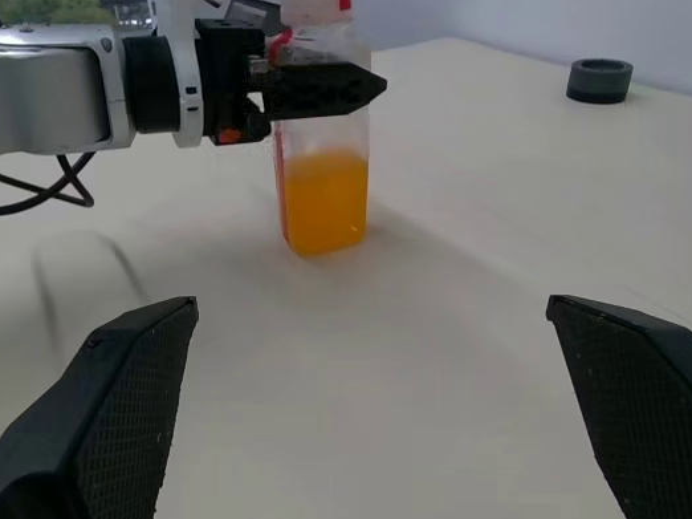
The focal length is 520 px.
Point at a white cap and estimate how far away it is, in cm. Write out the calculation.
Location: (308, 3)
Opposite edges: (282, 5), (350, 1)
Size in pixels = sqrt((350 - 282)**2 + (5 - 1)**2) = 68 px
Real size ~ 3.5 cm
Distance = focal length * real size / size in pixels = 520 * 3.5 / 68 = 26.8 cm
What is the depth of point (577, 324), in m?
0.09
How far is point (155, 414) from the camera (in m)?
0.08
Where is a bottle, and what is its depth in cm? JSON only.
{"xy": [320, 153], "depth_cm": 31.3}
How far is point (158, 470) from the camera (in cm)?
7.9
